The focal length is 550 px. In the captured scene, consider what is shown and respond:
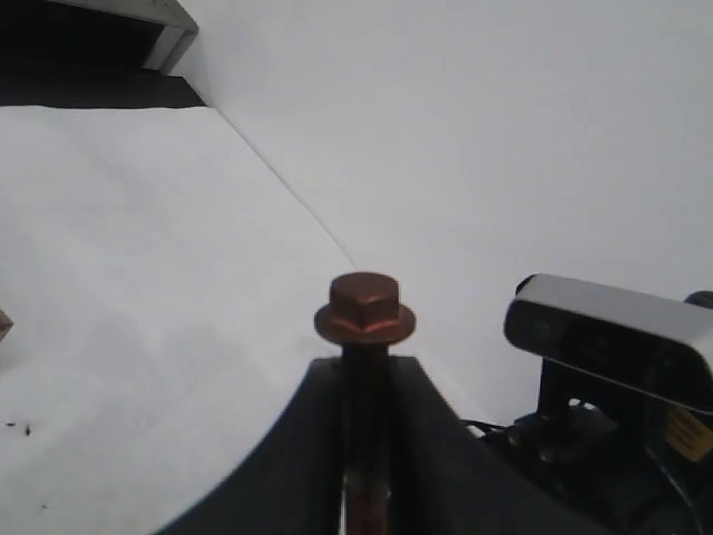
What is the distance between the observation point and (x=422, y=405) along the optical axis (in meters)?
0.09

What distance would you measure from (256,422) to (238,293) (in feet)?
0.47

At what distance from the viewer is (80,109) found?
57.4 centimetres

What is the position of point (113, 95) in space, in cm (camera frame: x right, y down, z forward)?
(-28.3, -17.2, 64.4)

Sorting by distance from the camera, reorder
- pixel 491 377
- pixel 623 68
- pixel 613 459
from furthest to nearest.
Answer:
pixel 491 377
pixel 623 68
pixel 613 459

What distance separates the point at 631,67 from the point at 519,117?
12.0cm

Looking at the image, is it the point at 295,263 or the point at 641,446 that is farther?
the point at 295,263

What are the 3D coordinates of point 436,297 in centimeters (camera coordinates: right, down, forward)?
(10.4, 7.0, 72.2)

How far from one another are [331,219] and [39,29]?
1.291ft

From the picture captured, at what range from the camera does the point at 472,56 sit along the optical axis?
25.33 inches

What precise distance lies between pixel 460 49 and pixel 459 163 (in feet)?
0.43

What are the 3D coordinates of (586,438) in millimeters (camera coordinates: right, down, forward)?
(82, 70, 199)

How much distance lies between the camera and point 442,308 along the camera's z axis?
722 mm

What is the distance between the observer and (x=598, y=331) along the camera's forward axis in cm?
19.8

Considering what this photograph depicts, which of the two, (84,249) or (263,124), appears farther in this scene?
(263,124)

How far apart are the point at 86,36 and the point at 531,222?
55.9 centimetres

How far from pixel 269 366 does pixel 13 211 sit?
0.25 m

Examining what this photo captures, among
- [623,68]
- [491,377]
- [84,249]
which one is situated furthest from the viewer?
[491,377]

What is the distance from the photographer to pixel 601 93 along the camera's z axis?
1.961 ft

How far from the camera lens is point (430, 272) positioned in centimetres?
71.8

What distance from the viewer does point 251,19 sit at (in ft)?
2.45

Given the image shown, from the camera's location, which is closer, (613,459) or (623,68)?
(613,459)

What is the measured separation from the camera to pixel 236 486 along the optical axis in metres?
0.07
